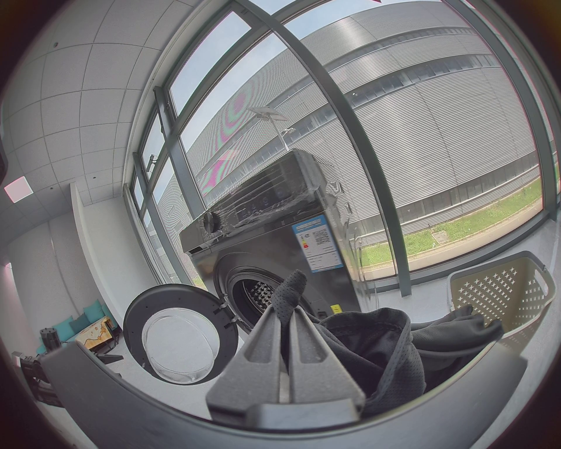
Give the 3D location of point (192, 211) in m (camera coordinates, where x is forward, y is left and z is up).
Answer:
(1.359, 0.868, 0.120)

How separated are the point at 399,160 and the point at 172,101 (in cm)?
232.5

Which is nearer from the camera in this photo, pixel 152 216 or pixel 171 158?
pixel 171 158

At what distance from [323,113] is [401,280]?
3.365 feet

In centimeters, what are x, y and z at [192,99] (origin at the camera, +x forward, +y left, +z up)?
(108.5, 85.7, 121.2)

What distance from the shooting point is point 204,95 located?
3.464 ft

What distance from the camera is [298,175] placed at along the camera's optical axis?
10.04 inches

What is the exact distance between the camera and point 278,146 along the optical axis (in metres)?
0.921

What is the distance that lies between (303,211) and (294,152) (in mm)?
108

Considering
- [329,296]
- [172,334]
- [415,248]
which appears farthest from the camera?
[415,248]

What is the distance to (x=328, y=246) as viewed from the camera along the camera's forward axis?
0.273 m

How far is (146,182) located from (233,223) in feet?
9.834

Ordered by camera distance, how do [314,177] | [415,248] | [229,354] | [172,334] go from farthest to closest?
[415,248] → [229,354] → [172,334] → [314,177]

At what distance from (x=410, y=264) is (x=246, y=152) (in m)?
1.351

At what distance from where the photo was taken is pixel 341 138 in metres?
0.724

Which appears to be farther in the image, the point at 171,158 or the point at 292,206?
the point at 171,158

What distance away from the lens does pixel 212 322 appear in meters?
0.485

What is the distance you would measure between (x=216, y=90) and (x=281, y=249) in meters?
1.540

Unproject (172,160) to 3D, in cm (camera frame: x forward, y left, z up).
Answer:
(130.5, 113.1, 66.4)

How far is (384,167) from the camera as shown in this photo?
65.6 cm

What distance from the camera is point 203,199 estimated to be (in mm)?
1473

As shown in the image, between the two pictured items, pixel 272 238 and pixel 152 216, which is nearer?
pixel 272 238

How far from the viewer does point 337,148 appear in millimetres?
754
